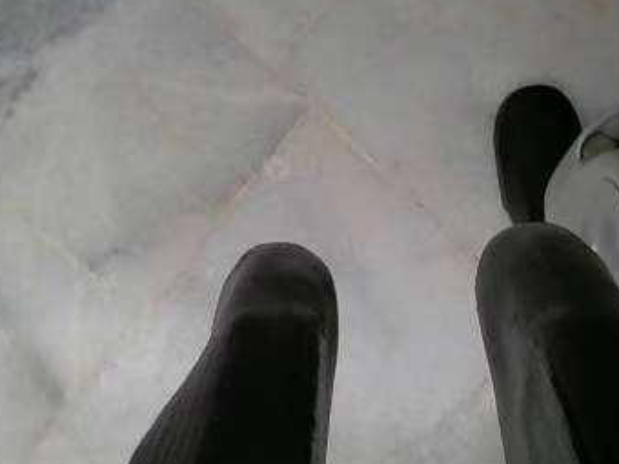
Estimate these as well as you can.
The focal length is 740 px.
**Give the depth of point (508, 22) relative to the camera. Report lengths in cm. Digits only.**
56.9

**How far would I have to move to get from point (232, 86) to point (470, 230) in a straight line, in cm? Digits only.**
23.1

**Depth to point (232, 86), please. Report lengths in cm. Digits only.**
61.3

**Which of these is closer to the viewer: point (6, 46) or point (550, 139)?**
point (550, 139)

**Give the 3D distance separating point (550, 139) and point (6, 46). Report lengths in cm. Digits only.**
46.0

